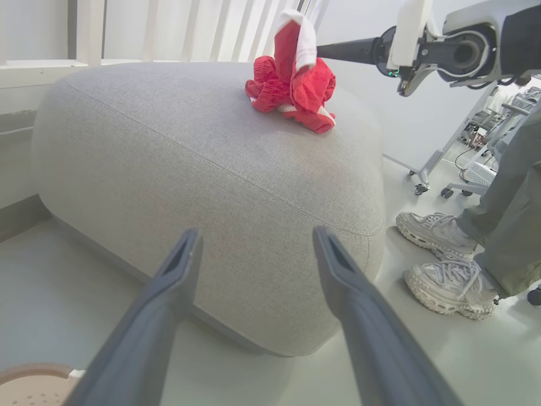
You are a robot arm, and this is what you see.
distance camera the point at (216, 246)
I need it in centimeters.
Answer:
It's roughly 35.6 centimeters from the lens.
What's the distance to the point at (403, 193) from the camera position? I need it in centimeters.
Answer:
164.9 centimeters, roughly.
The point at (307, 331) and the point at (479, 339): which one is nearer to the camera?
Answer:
Looks like the point at (307, 331).
